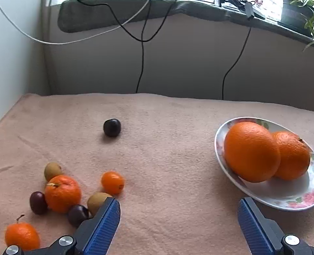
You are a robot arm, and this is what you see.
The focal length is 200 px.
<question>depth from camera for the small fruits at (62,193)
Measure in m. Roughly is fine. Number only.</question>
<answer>0.18</answer>
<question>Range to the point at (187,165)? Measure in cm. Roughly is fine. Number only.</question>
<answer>26</answer>
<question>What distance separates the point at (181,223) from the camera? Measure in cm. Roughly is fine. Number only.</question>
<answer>19</answer>
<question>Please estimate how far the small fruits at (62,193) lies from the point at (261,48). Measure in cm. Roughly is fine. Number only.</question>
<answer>56</answer>
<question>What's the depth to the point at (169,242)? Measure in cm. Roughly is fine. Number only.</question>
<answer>17</answer>
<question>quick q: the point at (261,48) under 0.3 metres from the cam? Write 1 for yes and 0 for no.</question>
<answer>0</answer>
